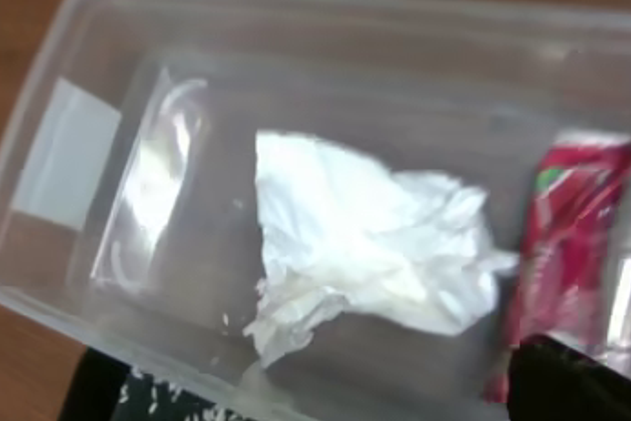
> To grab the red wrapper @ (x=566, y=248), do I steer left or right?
That's right.
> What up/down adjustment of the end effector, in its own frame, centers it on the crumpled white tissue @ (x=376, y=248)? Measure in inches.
Move the gripper 4.1 inches down.
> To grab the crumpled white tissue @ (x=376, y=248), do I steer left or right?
That's right.
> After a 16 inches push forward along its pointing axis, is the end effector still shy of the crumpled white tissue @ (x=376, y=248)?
Nope
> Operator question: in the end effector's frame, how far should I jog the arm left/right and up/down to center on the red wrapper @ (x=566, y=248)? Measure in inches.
The gripper should go 6.2 inches right and 3.6 inches down.
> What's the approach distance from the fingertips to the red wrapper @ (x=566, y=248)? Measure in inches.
6.2 inches.
